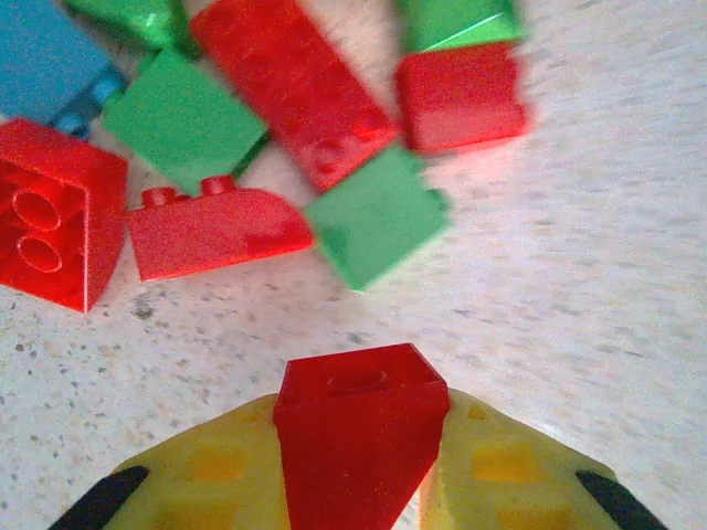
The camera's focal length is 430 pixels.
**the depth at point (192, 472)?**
About 2.4in

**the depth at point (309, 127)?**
About 5.1in

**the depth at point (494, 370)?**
About 6.2in

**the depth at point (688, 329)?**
About 6.6in

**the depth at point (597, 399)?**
About 6.4in

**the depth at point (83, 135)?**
About 5.2in

